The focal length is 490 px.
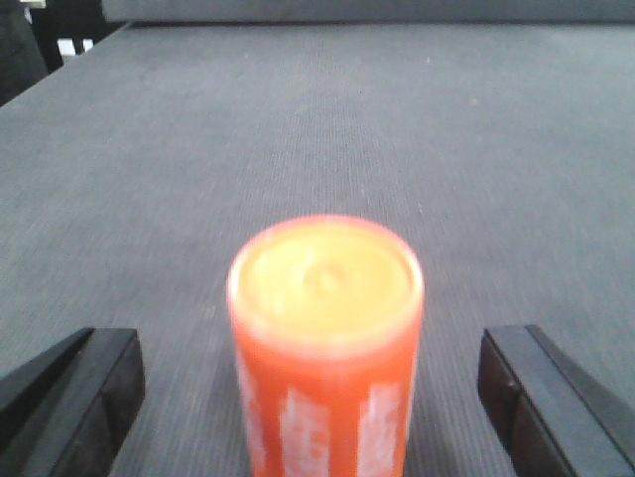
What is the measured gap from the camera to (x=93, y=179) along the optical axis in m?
0.285

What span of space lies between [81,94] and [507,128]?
332 millimetres

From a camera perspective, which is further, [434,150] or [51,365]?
[434,150]

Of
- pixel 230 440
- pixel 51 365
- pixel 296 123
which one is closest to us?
pixel 51 365

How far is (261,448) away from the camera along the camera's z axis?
0.425 ft

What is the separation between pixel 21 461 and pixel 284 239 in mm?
64

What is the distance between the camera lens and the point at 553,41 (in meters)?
0.586

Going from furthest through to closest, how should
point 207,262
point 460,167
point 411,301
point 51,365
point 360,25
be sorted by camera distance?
point 360,25 > point 460,167 > point 207,262 > point 411,301 > point 51,365

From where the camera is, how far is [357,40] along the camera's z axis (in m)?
0.553

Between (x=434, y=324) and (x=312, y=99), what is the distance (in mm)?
249

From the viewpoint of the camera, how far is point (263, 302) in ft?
0.322

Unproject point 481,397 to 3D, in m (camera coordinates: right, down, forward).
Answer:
(0.039, 0.041, 0.112)

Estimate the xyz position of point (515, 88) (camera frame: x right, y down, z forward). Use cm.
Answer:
(18.7, -11.5, 44.4)

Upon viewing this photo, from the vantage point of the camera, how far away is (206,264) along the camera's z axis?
0.742 feet

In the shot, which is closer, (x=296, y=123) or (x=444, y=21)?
(x=296, y=123)

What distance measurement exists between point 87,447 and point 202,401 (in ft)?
0.271

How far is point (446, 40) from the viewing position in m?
0.571

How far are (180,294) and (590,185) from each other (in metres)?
0.252

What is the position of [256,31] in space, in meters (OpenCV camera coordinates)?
(-0.058, -0.213, 0.568)

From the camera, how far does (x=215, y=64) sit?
47.0 cm

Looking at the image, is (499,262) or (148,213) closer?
(499,262)

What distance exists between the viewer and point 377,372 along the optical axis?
10.8 centimetres

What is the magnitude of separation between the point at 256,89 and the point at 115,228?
0.211m
